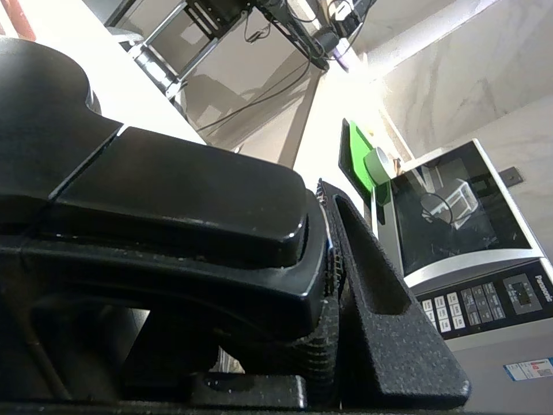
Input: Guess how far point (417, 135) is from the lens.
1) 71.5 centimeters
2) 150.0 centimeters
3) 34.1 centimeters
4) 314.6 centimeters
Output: 2
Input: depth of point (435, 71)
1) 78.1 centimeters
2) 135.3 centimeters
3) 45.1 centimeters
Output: 2
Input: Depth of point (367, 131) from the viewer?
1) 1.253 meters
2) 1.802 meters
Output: 1
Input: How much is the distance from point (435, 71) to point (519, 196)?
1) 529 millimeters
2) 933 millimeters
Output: 1
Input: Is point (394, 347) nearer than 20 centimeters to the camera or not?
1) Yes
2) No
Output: 1
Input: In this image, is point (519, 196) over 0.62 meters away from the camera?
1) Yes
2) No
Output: 1
